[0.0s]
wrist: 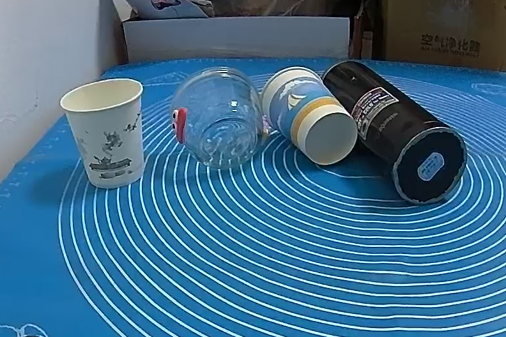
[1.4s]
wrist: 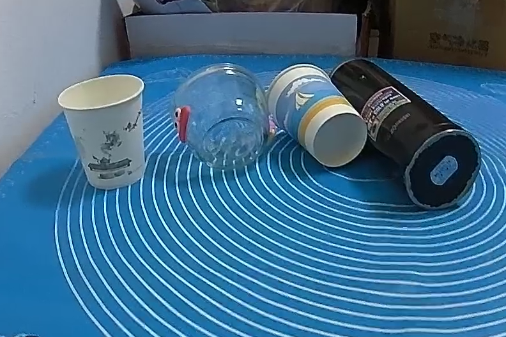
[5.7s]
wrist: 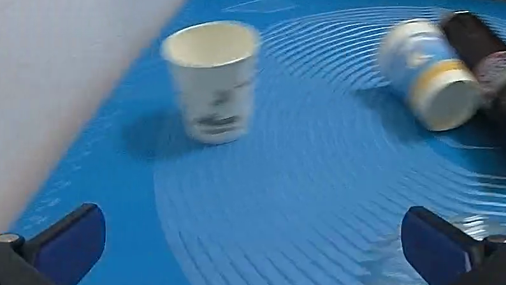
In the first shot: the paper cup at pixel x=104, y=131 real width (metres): 0.057
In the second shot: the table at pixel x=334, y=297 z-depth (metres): 0.276
